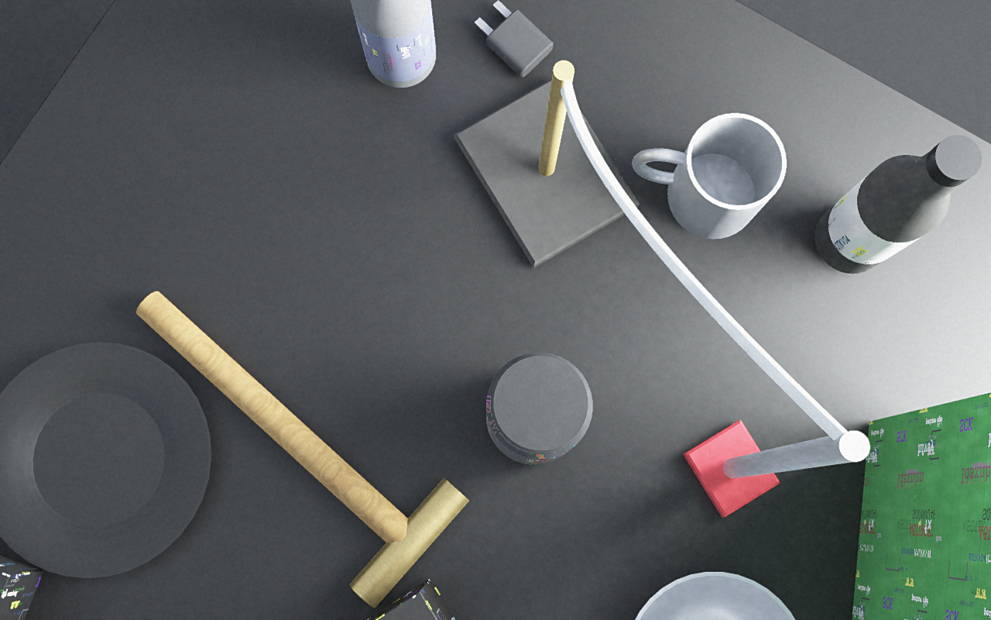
Estimate how far from the lens the hammer at pixel (x=314, y=456) is.
A. 132.7 cm B. 94.1 cm

B

Does the camera see the bottle at pixel (x=894, y=205) from a shorter distance than the point at (x=492, y=373)?
A. Yes B. No

A

Estimate the true distance between the mug at pixel (x=723, y=171) and the plate at pixel (x=99, y=459).
A. 13.7 cm B. 56.0 cm C. 6.8 cm D. 27.7 cm

B

Find the depth of the plate at pixel (x=99, y=459).
A. 176.3 cm B. 96.1 cm

B

does the mug at pixel (x=723, y=171) exceed 200 cm in distance from the camera
A. Yes B. No

B

distance the point at (x=940, y=8) and the bottle at pixel (x=894, y=205)
A. 344.9 cm B. 187.9 cm C. 102.3 cm D. 633.3 cm

C

